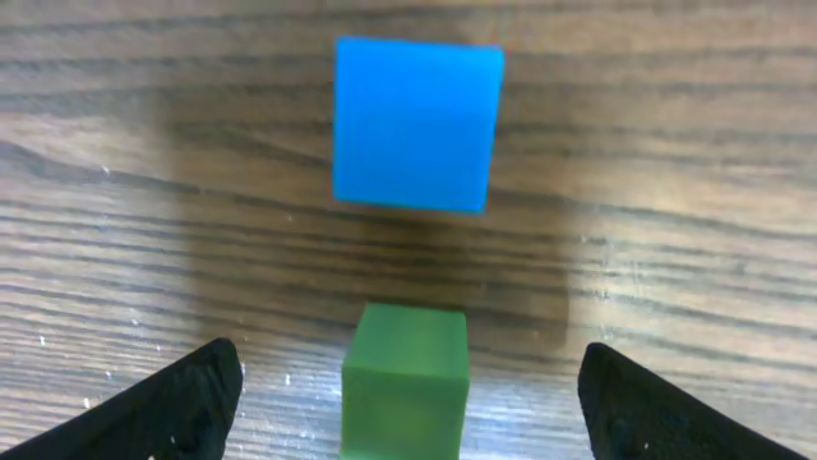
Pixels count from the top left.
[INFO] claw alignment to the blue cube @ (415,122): right by 0.1 centimeters; up by 5.8 centimeters
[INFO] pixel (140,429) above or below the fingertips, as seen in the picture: below
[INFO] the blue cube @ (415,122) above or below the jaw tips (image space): above
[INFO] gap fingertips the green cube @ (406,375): 1.6 centimeters
